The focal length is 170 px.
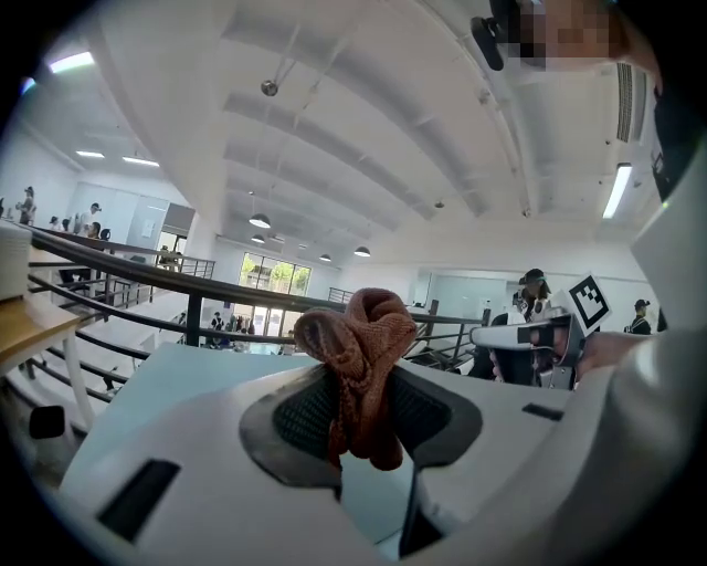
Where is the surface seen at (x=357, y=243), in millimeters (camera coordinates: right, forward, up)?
(71, 6763, 1588)

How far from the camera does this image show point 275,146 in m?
2.850

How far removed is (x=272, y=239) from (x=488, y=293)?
27.061 ft

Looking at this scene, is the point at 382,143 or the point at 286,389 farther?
the point at 382,143

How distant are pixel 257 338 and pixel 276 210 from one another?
19.194 ft

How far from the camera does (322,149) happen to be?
270.5 centimetres

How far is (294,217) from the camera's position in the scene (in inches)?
223.82

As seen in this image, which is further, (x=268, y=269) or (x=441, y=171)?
(x=268, y=269)

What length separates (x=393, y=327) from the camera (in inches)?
3.43

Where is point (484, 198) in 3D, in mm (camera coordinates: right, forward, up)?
(3016, 3121, 1972)

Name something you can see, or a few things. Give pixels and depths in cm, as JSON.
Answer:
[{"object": "cloth", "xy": [360, 349], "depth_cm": 8.0}]

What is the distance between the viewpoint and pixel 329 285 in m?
7.687

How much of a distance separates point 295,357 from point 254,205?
6154mm

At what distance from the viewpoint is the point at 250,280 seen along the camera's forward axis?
6005mm

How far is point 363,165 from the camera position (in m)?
3.162

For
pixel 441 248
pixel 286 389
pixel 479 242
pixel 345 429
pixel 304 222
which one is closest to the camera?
pixel 286 389

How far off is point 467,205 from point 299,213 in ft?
16.419

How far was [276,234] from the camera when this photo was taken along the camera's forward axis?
618.3cm
